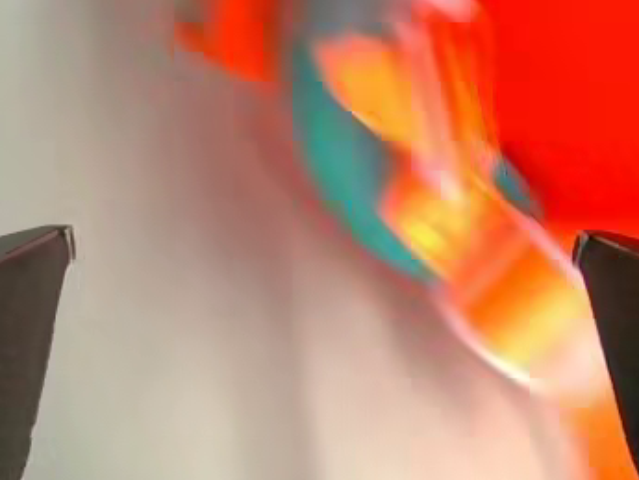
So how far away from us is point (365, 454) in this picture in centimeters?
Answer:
18.7 cm
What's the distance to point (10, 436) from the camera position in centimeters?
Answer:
7.8 cm
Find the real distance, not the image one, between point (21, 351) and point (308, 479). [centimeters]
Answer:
11.5 cm
